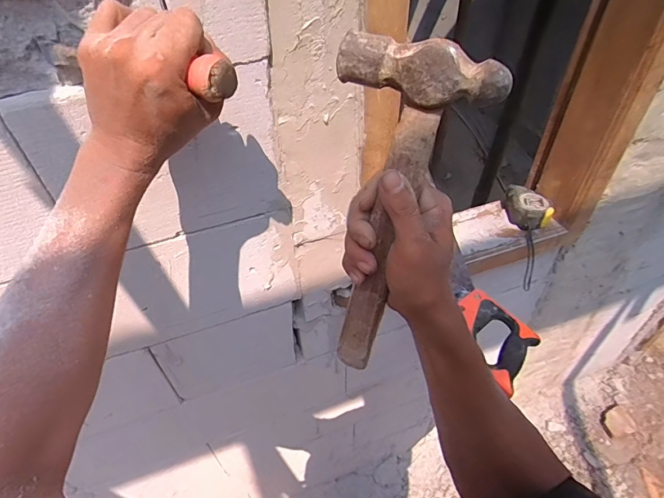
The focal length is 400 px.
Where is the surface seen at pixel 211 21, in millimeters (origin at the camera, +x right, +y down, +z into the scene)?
(-109, -206, 348)

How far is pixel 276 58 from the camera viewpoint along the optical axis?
1.314ft

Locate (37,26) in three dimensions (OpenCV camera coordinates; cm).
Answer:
(-24.8, -18.7, 31.8)

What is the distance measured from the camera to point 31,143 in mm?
370

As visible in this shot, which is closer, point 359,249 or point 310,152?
point 359,249

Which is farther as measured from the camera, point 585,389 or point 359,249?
point 585,389

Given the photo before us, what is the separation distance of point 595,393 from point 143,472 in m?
1.489

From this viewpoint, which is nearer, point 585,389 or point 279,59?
point 279,59

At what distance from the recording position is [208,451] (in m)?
0.929

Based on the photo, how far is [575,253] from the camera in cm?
89.6

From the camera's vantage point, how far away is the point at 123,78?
0.825 ft

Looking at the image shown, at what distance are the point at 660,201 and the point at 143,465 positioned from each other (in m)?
1.200

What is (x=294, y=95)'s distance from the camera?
434 mm

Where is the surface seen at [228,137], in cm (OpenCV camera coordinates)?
(-11.5, -12.4, 43.7)

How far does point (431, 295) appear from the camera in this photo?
31.2 centimetres

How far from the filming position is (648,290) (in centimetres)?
118.3

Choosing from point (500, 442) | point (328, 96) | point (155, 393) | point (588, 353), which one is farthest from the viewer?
point (588, 353)

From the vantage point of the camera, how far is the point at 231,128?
16.94 inches

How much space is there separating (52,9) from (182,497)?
1.121 m

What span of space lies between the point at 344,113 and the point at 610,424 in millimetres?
1566

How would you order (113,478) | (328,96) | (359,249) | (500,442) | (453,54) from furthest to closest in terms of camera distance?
(113,478)
(328,96)
(500,442)
(359,249)
(453,54)

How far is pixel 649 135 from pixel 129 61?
31.39 inches

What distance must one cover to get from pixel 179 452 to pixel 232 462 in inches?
6.54
